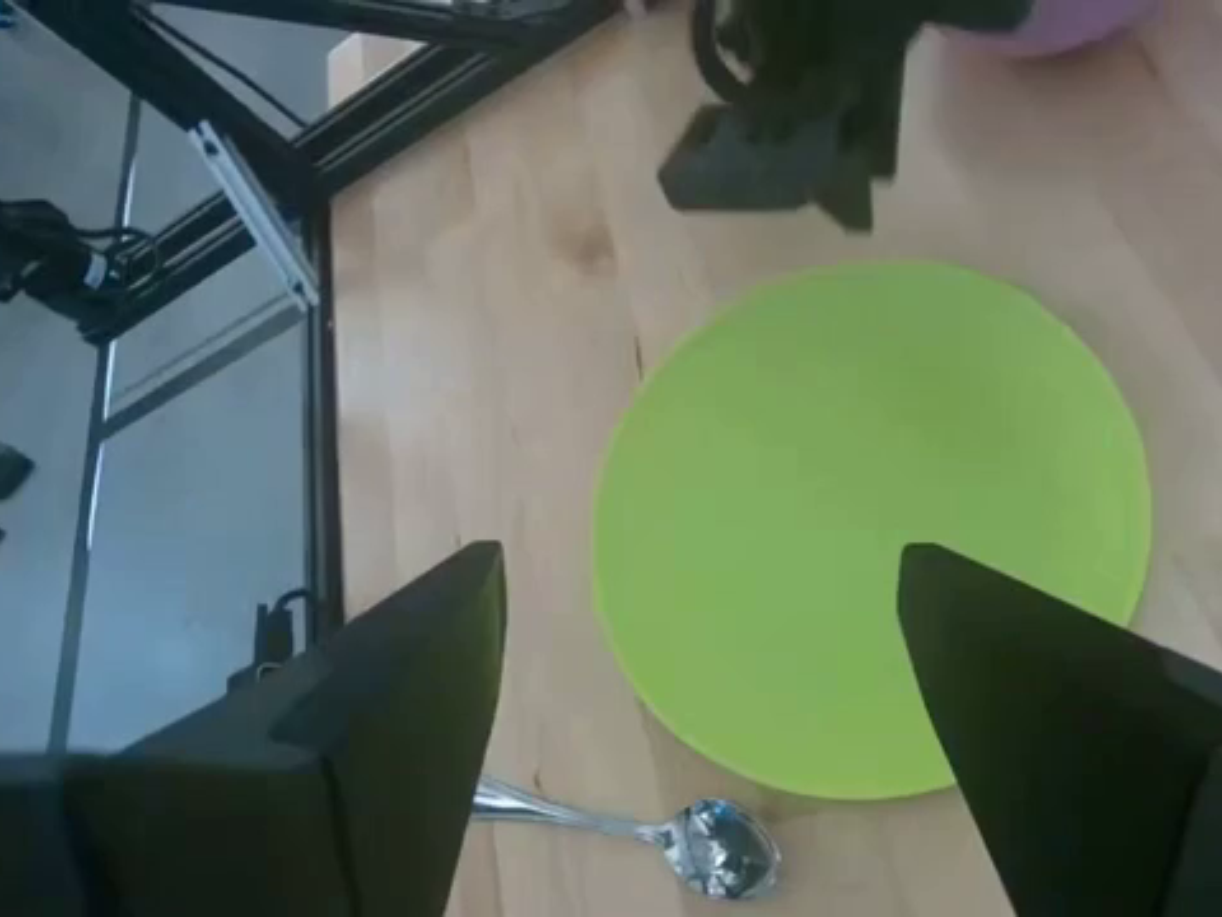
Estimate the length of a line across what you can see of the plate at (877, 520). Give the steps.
Physical size ~ 24.8 cm
Edges: (655, 714), (1070, 329)
Size in pixels = sqrt((1070 - 655)**2 + (714 - 329)**2) = 566 px
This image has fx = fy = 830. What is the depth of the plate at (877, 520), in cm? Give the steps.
Distance from the camera = focal length * physical size / size in pixels = 830 * 24.8 / 566 = 36.4 cm
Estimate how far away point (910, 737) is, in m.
0.331
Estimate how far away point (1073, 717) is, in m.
0.072
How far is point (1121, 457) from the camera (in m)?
0.323
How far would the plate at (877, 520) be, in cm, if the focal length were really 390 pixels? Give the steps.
Distance from the camera = focal length * physical size / size in pixels = 390 * 24.8 / 566 = 17.1 cm
